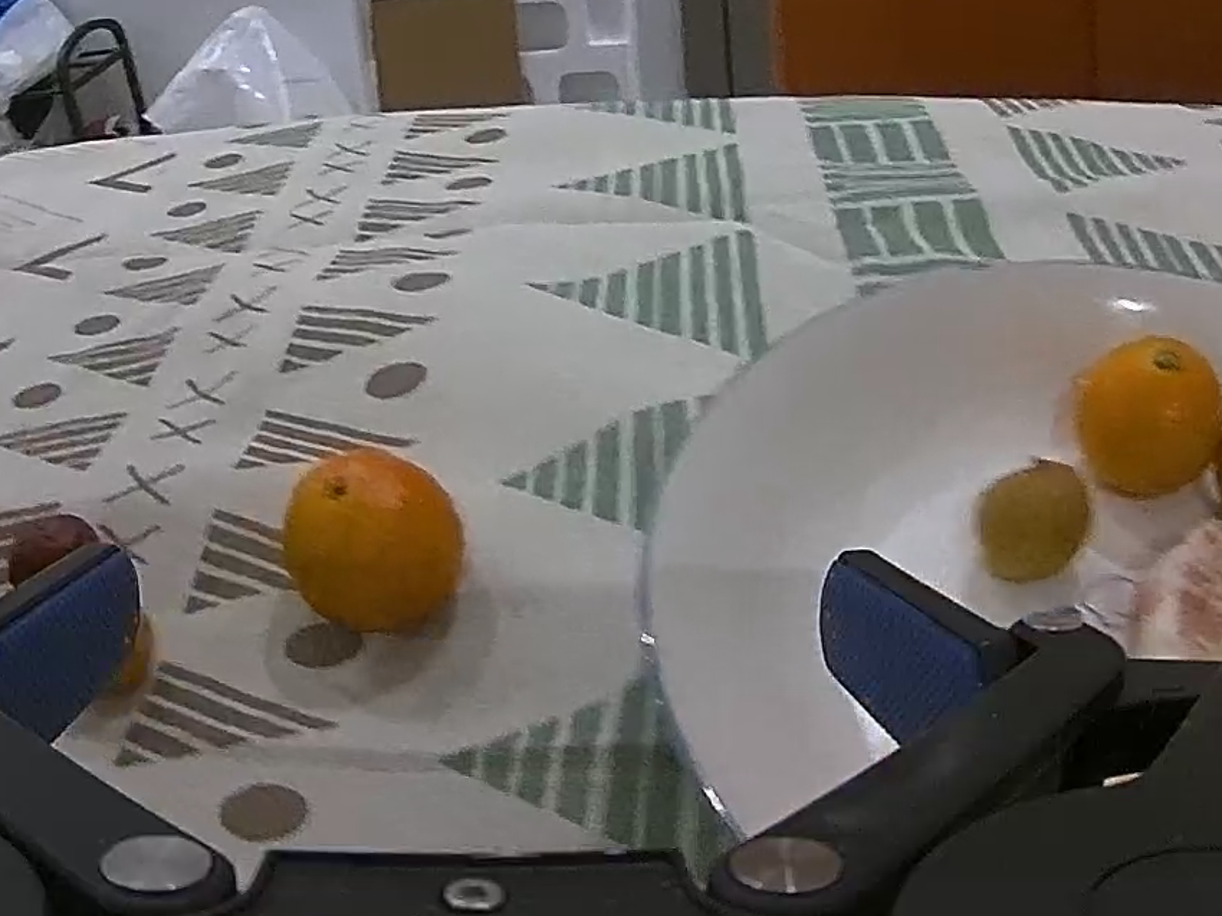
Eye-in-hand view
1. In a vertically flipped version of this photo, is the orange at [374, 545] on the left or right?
left
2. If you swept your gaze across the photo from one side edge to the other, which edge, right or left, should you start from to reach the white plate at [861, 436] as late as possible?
left
